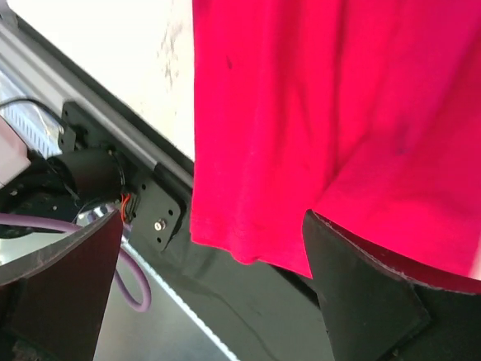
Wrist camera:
Tell me the distance from the viewpoint to the red cloth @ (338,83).
A: 20cm
B: 12cm
Answer: A
Please check if the fingers are aligned to the red cloth within 5cm.
A: No
B: Yes
Answer: A
